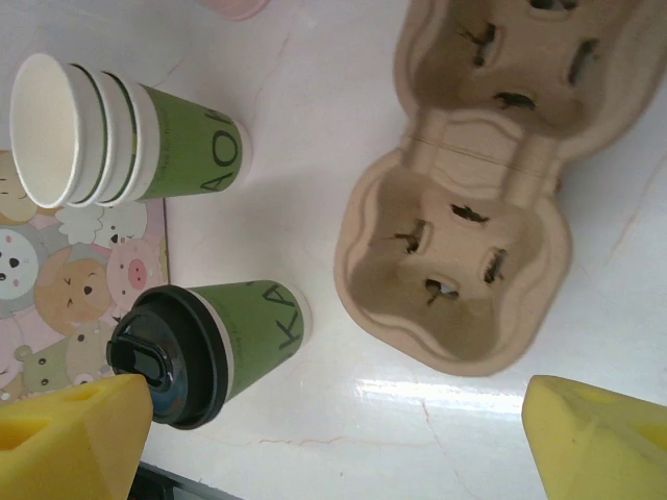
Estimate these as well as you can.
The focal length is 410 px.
<question>Please estimate how far the surface at (505, 377) lies from the coffee at (208, 349). I need it in inches. Tell me briefly.</question>
<answer>Around 7.0 in.</answer>
<question>How far does the coffee at (208, 349) lie from the point of view of this shot? I need it in inches. Tell me briefly.</question>
<answer>About 8.9 in from the camera.</answer>
<question>Identify whichever of the surface at (591, 34) and the surface at (446, 239) lies farther from the camera. Tell me briefly.</question>
<answer>The more distant is the surface at (446, 239).</answer>
<question>Tell me how far into the scene the surface at (159, 439) sits, measured from the camera. I need it in inches. Tell me briefly.</question>
<answer>18.2 in, roughly.</answer>
